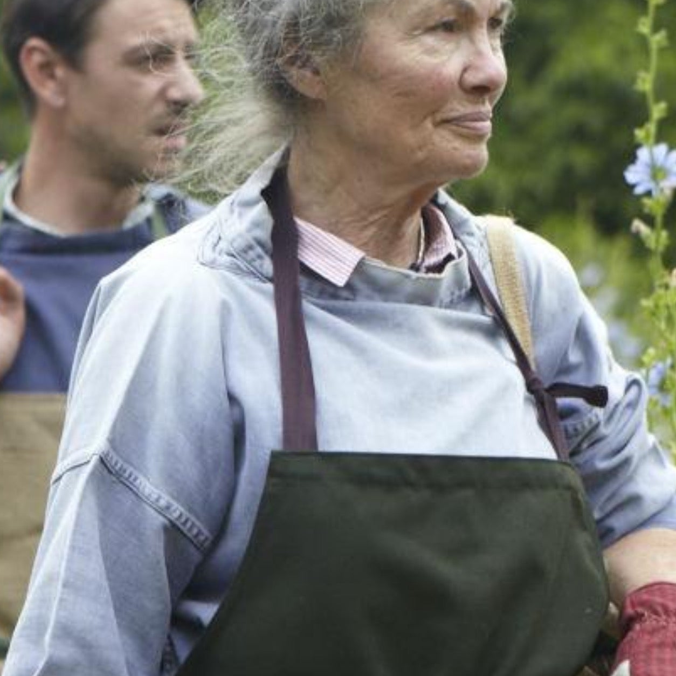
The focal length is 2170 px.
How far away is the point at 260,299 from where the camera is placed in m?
2.08

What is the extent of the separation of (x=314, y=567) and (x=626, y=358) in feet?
12.1

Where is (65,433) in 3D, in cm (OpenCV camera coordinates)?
(-26, 9, 206)

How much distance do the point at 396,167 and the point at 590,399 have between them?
0.32 meters

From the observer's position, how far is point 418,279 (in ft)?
7.05

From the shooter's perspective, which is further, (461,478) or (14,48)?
(14,48)

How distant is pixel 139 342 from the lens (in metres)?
2.04

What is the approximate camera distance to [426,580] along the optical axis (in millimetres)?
1986

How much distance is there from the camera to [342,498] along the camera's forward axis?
1.99 m

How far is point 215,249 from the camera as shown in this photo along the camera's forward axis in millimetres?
2113

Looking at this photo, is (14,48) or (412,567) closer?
(412,567)

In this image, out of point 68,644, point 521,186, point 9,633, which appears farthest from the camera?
point 521,186

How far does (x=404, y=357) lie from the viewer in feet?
6.86

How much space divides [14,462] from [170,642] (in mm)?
957

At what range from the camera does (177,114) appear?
3.20 metres

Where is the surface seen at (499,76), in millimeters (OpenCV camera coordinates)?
(157, -253, 2115)

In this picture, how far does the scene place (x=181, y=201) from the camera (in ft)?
10.6

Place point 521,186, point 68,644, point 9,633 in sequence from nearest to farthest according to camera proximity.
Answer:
point 68,644, point 9,633, point 521,186

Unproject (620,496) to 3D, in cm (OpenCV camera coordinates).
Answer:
(30, 17, 231)

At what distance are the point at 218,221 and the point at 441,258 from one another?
24cm

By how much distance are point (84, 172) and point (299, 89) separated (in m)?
1.07

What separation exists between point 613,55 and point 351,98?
40.5 feet

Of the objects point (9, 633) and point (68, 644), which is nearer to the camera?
point (68, 644)
